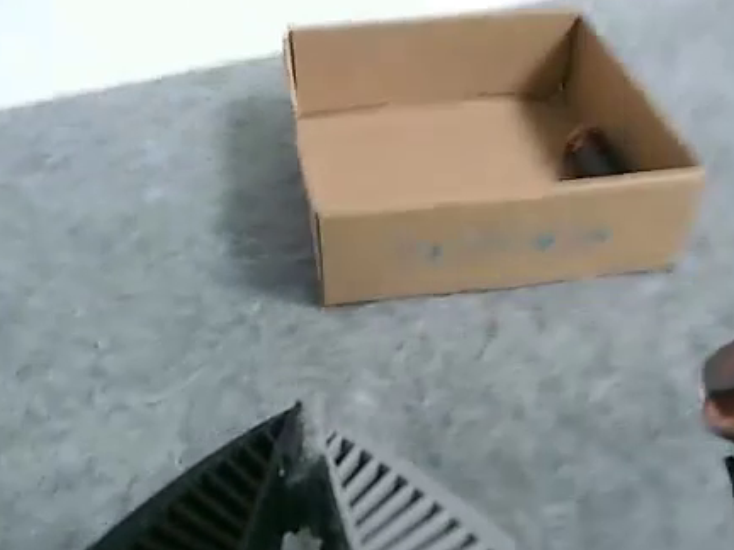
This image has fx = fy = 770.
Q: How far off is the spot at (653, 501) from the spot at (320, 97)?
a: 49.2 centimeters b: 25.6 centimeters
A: b
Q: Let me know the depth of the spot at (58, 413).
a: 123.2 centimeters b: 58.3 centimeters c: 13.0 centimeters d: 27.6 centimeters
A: d
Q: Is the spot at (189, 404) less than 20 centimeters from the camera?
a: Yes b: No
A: b
